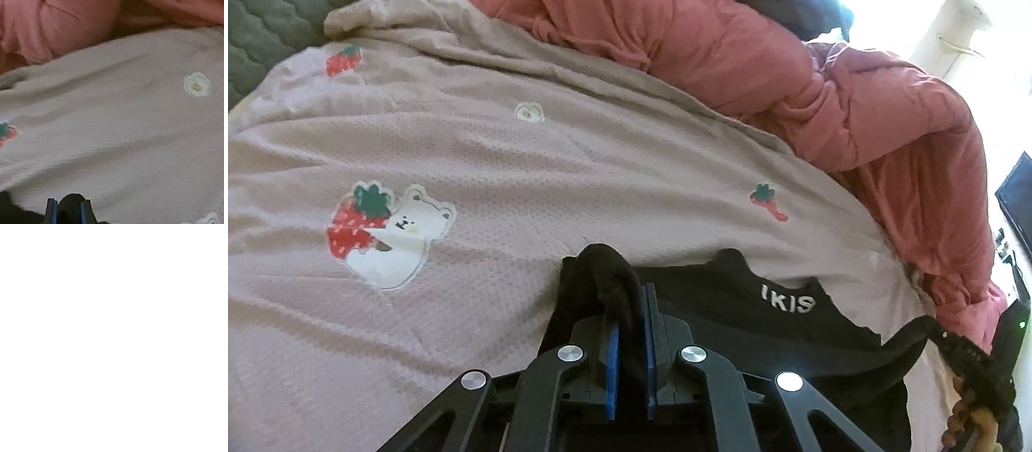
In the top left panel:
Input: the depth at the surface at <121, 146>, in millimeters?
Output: 263 millimeters
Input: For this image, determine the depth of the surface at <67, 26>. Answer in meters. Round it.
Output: 0.36 meters
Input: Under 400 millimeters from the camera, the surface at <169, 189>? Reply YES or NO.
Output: YES
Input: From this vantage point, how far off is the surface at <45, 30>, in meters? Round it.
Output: 0.37 meters
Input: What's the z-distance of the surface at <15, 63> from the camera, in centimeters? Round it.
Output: 44 centimeters
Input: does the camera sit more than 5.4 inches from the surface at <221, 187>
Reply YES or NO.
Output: YES
